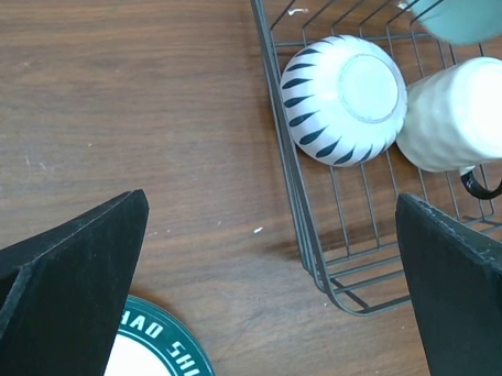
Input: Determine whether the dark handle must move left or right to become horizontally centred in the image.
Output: left
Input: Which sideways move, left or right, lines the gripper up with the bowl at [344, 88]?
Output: right
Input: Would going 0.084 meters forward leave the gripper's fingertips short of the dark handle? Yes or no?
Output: yes
